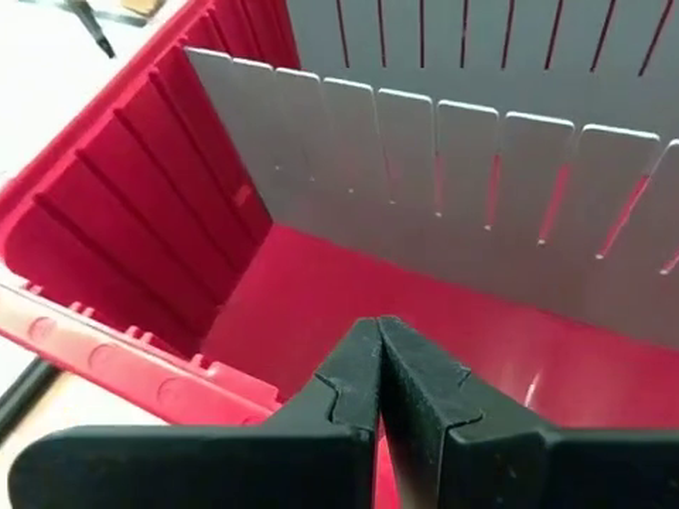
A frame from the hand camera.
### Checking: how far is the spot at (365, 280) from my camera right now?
roughly 362 mm

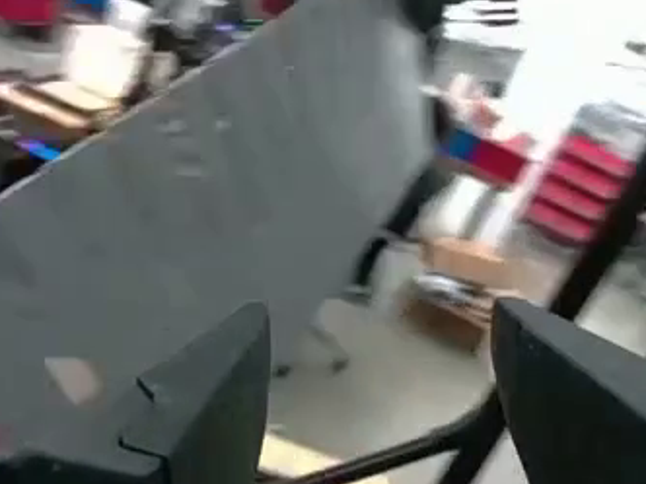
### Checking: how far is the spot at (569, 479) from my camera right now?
roughly 79 mm

